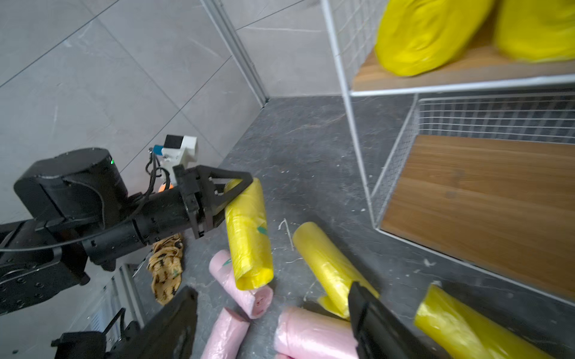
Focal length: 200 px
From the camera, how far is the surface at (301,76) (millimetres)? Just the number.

642

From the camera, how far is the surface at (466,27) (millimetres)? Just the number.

98

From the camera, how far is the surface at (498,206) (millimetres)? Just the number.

260

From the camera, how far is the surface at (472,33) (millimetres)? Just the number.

101

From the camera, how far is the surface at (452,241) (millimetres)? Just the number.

262

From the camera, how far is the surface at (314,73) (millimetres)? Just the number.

599

